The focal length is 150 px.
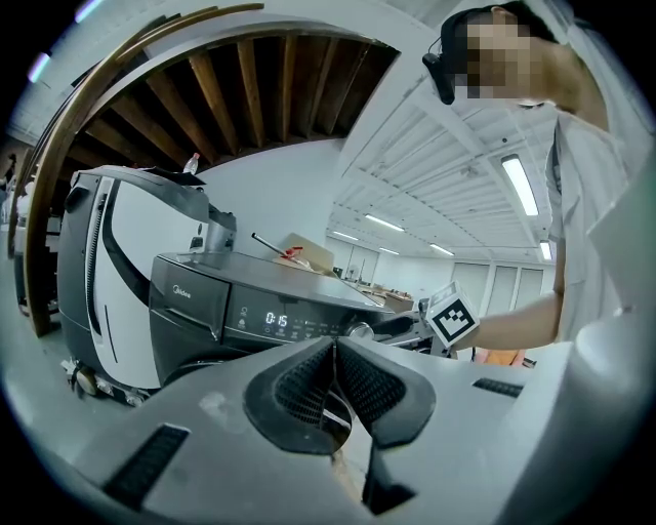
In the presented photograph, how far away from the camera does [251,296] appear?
26.9cm

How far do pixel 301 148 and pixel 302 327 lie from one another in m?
1.95

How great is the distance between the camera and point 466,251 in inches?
155.21

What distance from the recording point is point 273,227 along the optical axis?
62.90 inches

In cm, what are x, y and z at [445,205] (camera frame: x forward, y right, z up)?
(251.0, 222.9, 109.7)

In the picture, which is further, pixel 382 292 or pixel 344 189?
pixel 382 292

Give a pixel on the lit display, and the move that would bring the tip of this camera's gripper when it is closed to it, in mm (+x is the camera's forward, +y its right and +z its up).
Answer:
(277, 320), offset (170, -111, -60)

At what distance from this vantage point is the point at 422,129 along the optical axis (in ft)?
4.05

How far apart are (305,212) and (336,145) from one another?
986 millimetres

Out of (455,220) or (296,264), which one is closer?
(296,264)

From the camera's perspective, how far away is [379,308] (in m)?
0.38

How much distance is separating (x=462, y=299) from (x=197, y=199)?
35.34 inches

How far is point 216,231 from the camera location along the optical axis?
3.261 feet

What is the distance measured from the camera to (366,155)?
2.01 meters

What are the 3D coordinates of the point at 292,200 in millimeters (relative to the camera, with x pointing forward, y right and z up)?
(1633, -423, 687)

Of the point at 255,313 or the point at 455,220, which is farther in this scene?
the point at 455,220

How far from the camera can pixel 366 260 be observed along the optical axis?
5954 mm

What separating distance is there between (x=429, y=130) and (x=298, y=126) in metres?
1.43
